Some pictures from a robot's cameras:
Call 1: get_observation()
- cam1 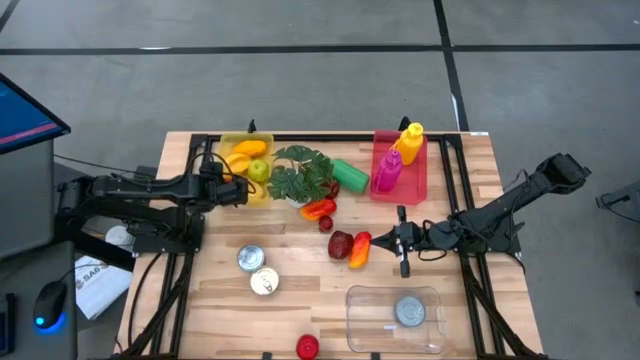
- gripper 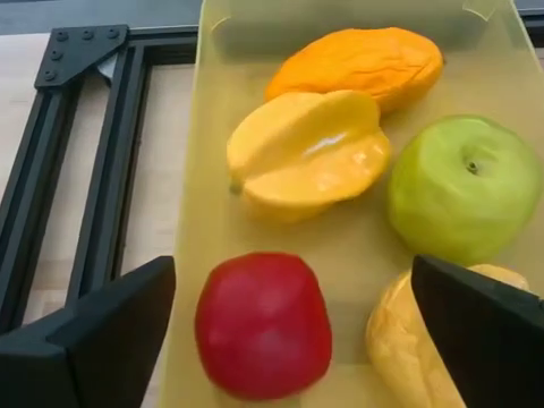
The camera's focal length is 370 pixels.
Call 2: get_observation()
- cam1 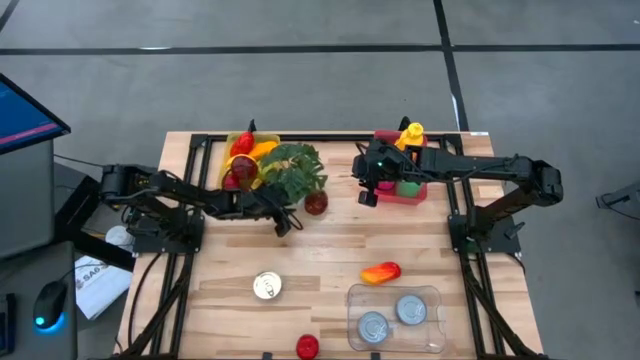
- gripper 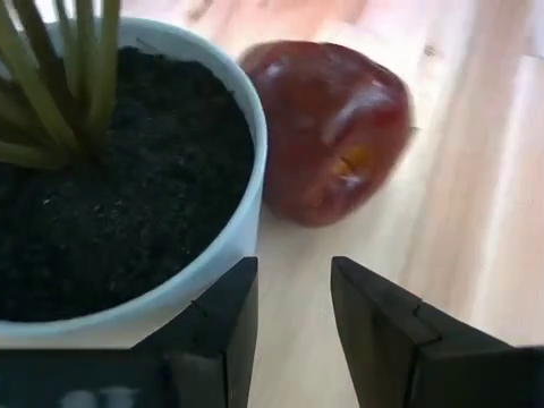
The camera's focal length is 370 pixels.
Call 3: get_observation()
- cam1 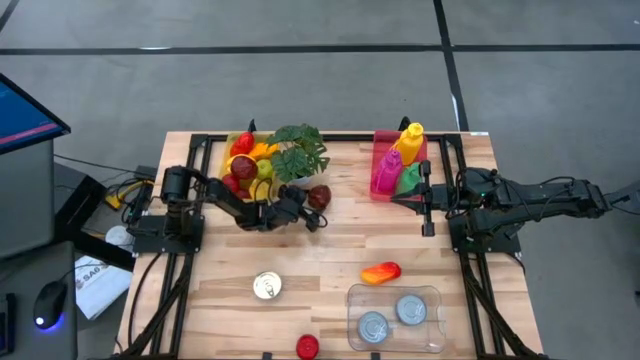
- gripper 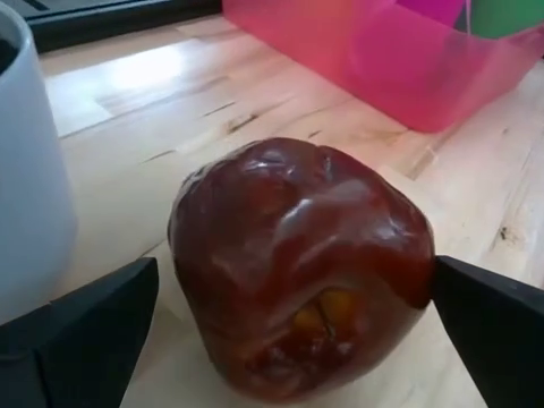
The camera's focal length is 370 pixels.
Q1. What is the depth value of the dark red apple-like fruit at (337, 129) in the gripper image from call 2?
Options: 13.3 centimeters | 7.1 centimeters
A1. 13.3 centimeters

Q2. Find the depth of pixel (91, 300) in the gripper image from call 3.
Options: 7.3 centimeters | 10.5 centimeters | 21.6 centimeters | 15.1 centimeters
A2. 7.3 centimeters

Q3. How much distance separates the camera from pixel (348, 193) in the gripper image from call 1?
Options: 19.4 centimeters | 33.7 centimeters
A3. 19.4 centimeters

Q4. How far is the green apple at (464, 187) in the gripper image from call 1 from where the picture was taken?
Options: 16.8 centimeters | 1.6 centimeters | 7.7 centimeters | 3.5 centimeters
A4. 16.8 centimeters

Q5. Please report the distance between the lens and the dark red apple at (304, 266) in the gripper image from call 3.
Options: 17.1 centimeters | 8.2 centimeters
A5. 8.2 centimeters

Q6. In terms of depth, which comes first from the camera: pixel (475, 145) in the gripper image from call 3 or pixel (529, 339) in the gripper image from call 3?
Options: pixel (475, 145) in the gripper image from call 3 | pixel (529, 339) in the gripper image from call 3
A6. pixel (529, 339) in the gripper image from call 3

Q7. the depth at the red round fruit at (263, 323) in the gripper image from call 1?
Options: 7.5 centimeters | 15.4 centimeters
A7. 15.4 centimeters

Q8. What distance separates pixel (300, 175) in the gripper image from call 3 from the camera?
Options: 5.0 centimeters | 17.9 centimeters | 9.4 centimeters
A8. 9.4 centimeters

